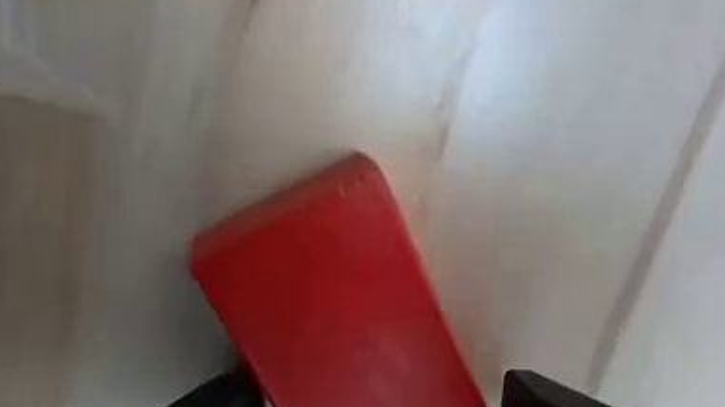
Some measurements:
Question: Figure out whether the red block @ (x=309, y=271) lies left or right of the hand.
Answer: I'm going with left.

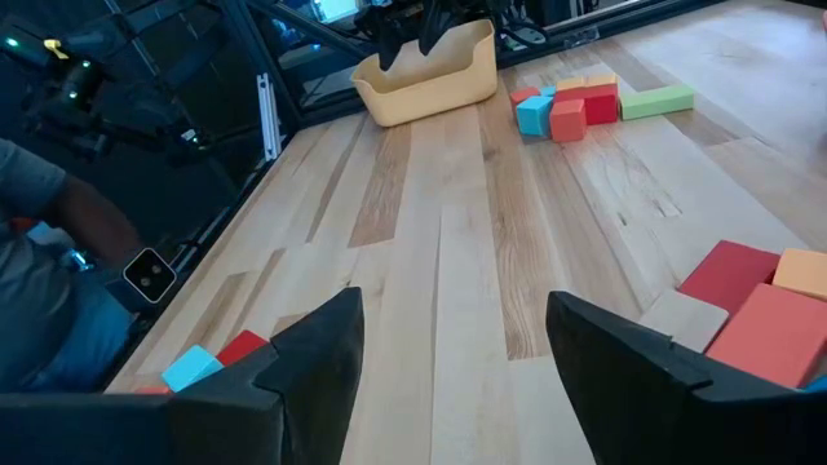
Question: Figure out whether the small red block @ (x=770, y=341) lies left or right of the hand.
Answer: I'm going with right.

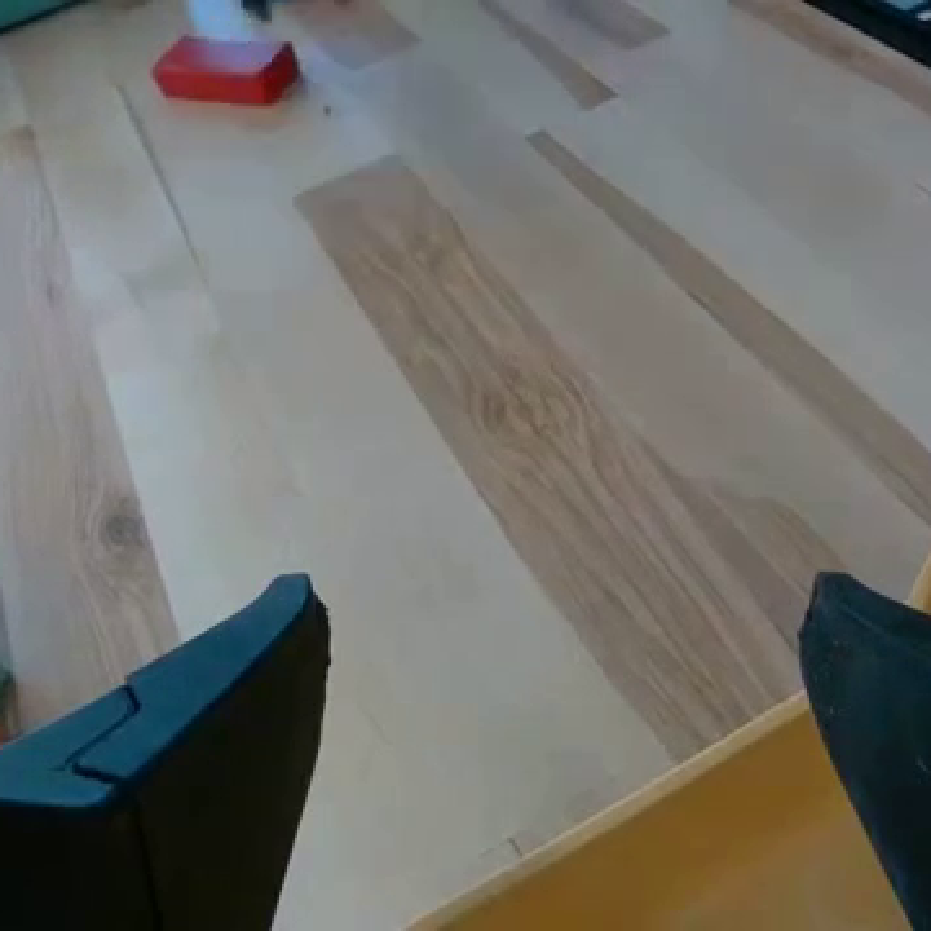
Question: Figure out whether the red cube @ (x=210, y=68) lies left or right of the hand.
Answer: I'm going with left.

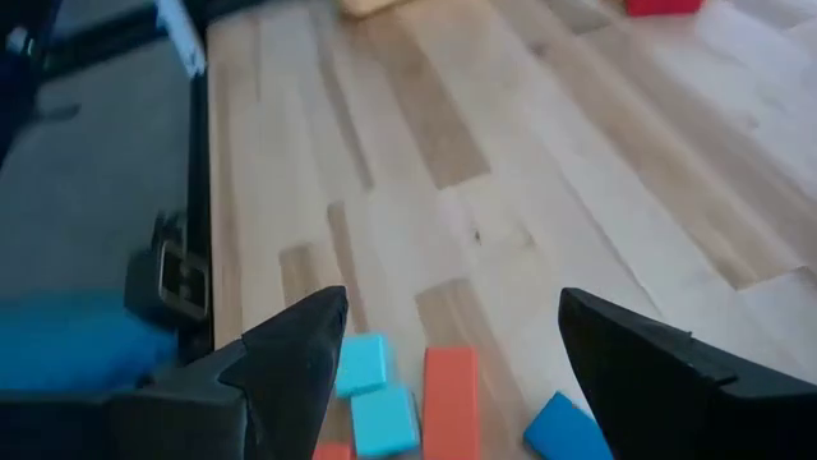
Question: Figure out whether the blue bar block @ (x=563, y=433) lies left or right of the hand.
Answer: I'm going with right.

